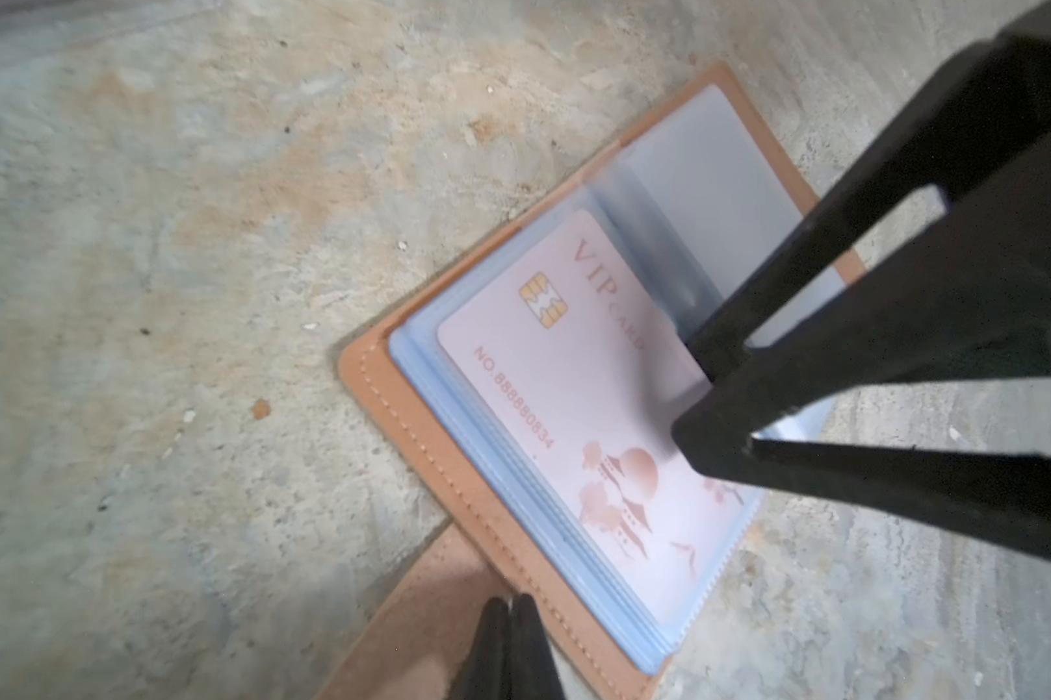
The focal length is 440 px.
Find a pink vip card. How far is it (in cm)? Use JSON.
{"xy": [570, 354], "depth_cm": 10.7}
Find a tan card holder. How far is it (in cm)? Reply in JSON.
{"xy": [371, 375], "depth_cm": 9.2}
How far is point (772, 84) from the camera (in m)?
0.16
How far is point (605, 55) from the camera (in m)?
0.14
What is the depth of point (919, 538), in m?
0.15
